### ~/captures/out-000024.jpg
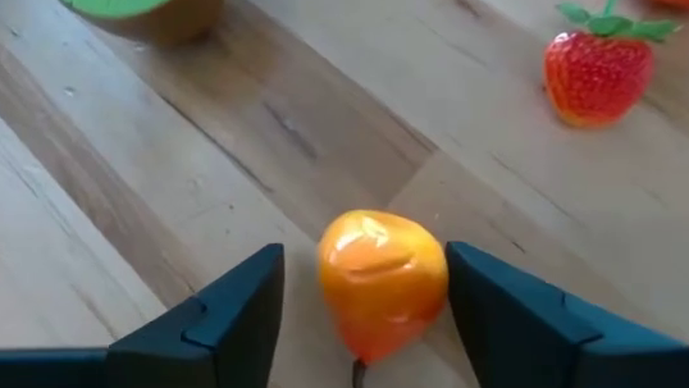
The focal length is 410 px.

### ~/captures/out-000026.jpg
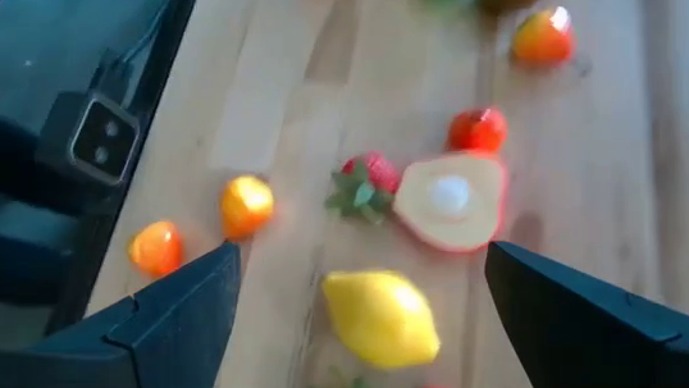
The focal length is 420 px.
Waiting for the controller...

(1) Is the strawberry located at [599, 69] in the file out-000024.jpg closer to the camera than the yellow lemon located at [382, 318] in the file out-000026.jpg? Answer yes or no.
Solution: Yes
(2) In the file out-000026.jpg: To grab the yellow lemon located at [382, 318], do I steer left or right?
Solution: Right
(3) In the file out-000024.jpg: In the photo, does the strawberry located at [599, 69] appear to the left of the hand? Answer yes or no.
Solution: No
